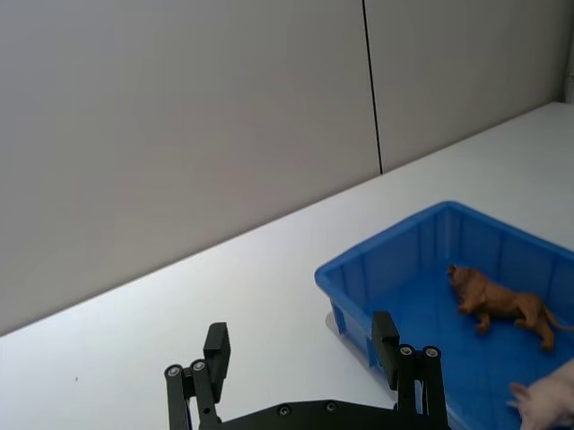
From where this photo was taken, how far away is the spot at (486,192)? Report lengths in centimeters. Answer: 49.8 cm
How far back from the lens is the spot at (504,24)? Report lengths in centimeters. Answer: 59.4 cm
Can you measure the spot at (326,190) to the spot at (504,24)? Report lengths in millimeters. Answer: 415 mm
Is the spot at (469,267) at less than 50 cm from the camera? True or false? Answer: True
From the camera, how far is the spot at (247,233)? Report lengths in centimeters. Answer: 53.2 cm
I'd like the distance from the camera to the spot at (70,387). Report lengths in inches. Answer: 13.9 in
